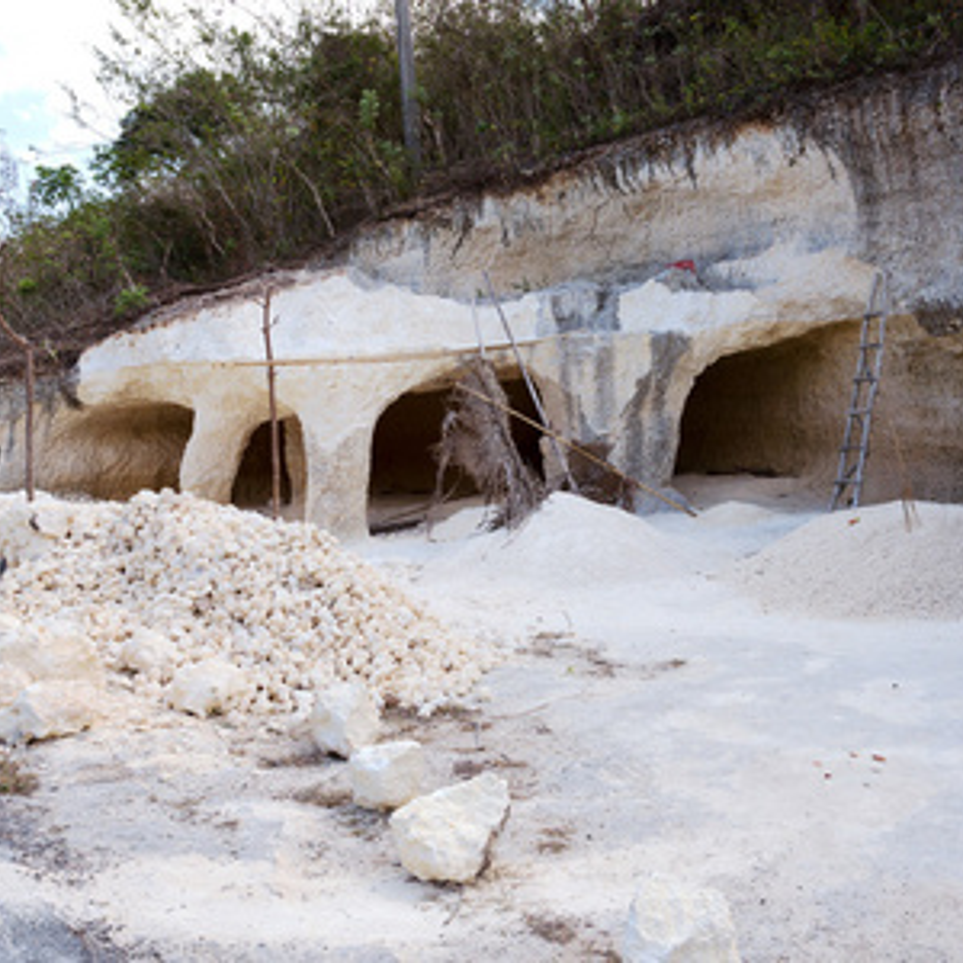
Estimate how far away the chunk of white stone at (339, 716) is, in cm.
365.6
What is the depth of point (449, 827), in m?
2.537
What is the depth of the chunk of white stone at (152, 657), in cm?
435.5
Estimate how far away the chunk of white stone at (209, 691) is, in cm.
410.9
